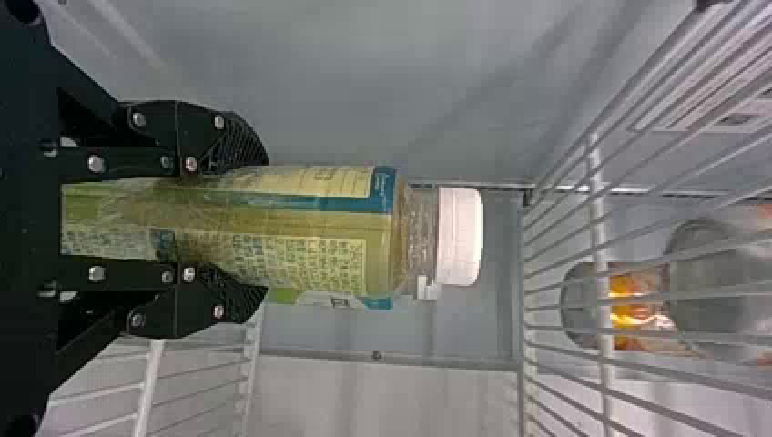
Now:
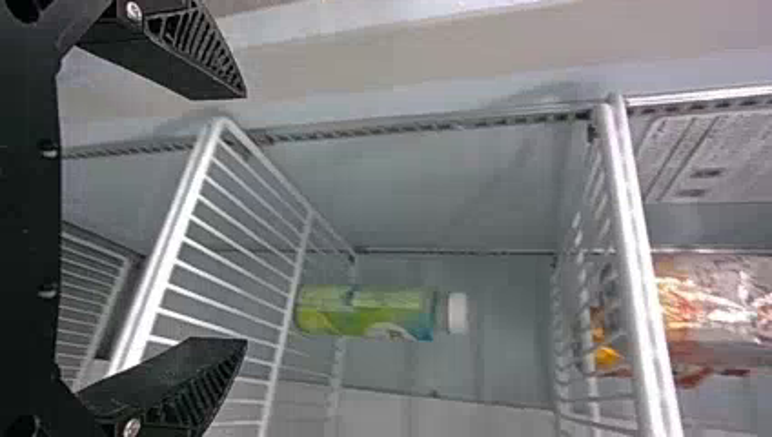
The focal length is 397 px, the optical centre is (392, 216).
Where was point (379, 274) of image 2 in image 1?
hidden
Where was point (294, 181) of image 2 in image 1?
[173, 61]
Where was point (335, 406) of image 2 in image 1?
[252, 378]
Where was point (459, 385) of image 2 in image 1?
[408, 344]
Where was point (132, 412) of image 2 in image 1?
on the gripper
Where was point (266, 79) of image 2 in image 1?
out of view
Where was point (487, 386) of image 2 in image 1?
[440, 345]
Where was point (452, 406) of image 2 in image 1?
[400, 372]
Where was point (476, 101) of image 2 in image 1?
out of view
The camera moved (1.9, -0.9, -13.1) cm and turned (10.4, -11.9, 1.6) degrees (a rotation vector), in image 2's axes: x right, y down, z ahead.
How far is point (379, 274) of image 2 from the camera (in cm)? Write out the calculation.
Match in image 1: hidden, so can't triangulate
Depth by eye ≈ 59.5 cm
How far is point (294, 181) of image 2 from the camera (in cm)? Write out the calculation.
Match in image 1: (173, 61)
Lens distortion: small
Without the rotation = (173, 61) rotated by (-10.4, 11.9, -1.6) degrees = (276, 153)
Shift in y = 153 - 181 = -28 px
Pixels from centre = 153 - 216 = -63 px
Depth = (focal length * move down - pixels from centre * move ahead) / shift = (397 * (-0.9) - (-63) * (-13.1)) / (-28) = (-357.3 - 825.3) / (-28) = -1182.6 / (-28) = 42.2 cm
